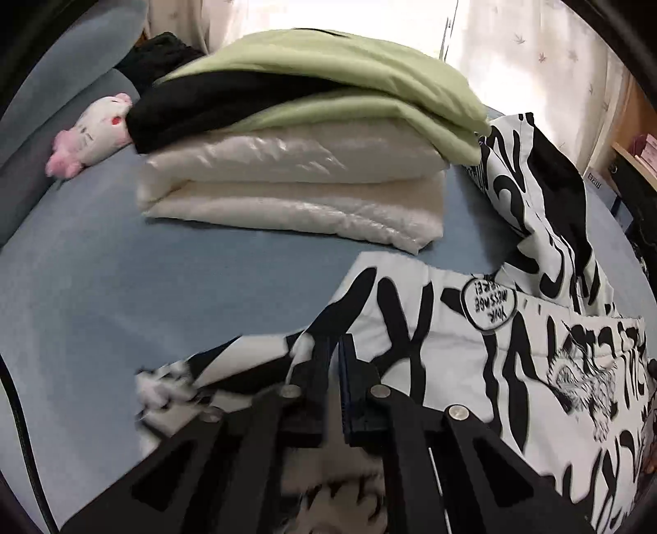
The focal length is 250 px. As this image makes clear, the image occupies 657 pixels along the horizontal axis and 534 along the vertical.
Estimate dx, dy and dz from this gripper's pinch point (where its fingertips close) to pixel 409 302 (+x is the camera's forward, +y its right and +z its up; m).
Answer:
(0.017, 0.050, 0.020)

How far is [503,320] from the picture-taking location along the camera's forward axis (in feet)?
0.48

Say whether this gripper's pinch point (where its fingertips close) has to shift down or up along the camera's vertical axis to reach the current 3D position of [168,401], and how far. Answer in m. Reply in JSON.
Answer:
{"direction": "down", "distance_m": 0.031}

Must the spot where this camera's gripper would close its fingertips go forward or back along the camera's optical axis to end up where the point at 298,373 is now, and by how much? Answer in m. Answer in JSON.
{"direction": "back", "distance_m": 0.040}

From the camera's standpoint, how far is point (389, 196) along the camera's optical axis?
175 mm

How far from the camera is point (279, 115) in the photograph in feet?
0.41

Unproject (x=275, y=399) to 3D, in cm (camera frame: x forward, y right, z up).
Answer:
(7.4, -1.7, -3.9)

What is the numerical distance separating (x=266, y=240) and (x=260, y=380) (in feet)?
0.40

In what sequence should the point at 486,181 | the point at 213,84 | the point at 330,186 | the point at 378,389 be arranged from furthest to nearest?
the point at 486,181 → the point at 330,186 → the point at 213,84 → the point at 378,389

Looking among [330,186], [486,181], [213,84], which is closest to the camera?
[213,84]

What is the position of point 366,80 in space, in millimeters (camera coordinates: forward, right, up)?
(108, 22, 112)

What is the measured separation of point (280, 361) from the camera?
4.74 inches

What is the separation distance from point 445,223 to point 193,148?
0.23m

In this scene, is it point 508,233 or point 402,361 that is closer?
point 402,361

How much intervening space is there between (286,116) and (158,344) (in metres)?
0.17

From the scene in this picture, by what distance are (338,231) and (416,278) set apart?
0.07 meters

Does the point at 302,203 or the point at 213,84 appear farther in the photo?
the point at 302,203

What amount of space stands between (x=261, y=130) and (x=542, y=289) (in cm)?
24.4

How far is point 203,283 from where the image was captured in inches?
6.76

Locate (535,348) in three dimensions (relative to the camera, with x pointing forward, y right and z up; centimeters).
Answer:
(13.6, 15.7, -5.3)

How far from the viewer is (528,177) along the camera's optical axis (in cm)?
22.2

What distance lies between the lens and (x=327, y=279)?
0.590ft

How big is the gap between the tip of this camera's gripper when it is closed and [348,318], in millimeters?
19

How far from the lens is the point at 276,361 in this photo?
120 mm

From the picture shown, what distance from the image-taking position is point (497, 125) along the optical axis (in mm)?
226

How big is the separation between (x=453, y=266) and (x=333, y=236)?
103 mm

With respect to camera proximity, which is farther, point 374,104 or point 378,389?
point 374,104
